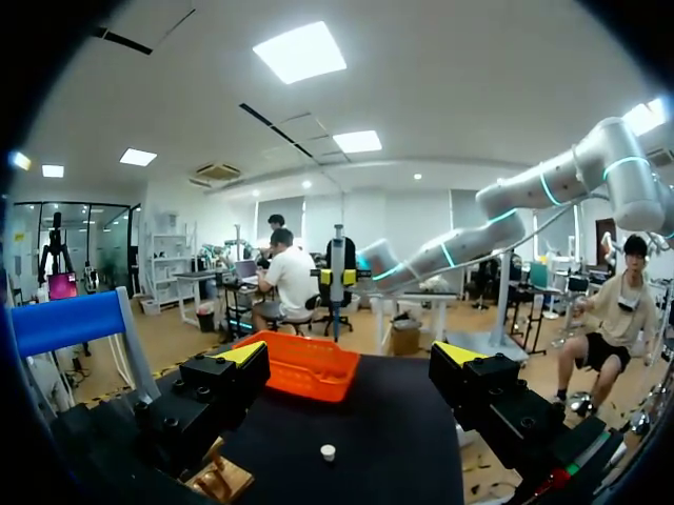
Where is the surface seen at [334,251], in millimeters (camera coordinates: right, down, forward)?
(-23, -20, 405)

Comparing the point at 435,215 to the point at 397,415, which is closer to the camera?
the point at 397,415

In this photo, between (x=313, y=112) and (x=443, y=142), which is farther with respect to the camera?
(x=443, y=142)

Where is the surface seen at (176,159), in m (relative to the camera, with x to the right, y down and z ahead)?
(-2.799, -1.700, 2.570)

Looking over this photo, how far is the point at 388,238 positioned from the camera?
514.5 cm

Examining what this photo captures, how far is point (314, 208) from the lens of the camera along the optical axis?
5644 mm

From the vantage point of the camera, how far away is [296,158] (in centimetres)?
342.4

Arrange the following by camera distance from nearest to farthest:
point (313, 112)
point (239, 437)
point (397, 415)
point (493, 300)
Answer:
point (239, 437) < point (397, 415) < point (313, 112) < point (493, 300)

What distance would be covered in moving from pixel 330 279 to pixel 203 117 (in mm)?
2705

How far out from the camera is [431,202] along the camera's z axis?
4.888 metres

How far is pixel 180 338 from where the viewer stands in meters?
2.149

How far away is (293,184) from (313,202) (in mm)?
1075

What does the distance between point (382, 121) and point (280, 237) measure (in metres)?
1.848

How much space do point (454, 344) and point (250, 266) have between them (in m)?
2.384

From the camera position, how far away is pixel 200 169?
10.472ft

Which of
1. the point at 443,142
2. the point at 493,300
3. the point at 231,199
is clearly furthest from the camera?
the point at 231,199

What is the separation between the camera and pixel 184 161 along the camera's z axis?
8.999ft

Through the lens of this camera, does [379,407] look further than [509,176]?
No

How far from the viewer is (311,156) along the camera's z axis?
11.017ft

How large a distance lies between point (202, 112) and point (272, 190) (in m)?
3.414

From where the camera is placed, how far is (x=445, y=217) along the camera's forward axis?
4.838 meters

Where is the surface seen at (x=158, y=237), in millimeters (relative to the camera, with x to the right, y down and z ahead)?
(-3785, -516, 3281)

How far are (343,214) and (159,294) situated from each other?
4542 mm
